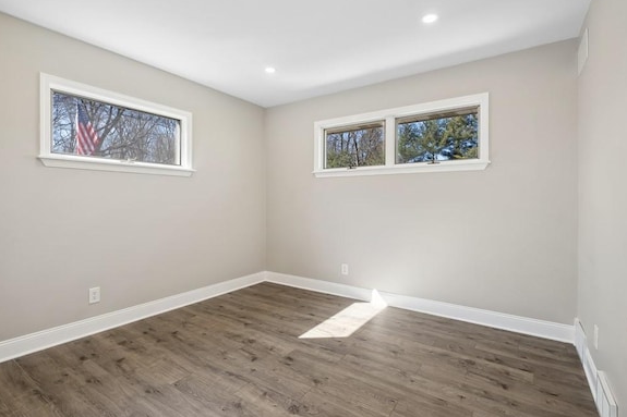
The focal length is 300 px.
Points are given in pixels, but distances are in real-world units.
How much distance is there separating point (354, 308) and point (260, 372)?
1539 mm

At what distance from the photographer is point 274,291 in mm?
4029

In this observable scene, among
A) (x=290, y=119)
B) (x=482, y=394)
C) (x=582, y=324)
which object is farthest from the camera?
(x=290, y=119)

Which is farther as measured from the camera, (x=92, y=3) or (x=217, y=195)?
(x=217, y=195)

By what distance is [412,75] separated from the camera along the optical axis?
3.33m

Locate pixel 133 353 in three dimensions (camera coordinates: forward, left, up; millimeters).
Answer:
(2354, 1428, -1149)

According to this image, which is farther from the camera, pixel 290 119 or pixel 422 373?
pixel 290 119

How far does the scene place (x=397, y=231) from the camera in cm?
343

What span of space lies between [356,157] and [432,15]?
178 cm

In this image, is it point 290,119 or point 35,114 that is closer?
point 35,114

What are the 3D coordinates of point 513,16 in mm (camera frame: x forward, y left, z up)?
(2295, -1533, 1476)

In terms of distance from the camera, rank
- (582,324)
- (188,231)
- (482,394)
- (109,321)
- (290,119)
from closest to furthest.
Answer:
(482,394)
(582,324)
(109,321)
(188,231)
(290,119)

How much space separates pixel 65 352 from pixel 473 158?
403 cm

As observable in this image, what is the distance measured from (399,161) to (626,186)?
7.25 feet

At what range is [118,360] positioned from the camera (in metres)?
2.24

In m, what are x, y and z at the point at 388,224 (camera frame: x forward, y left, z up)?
(3.49, -0.88, -0.19)

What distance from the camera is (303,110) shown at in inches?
164

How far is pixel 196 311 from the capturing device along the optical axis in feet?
10.7

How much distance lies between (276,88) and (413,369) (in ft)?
11.0

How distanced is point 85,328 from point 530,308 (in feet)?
13.2

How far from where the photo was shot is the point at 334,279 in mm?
3911

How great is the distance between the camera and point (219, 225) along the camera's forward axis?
12.7 feet

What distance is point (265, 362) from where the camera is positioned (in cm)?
225
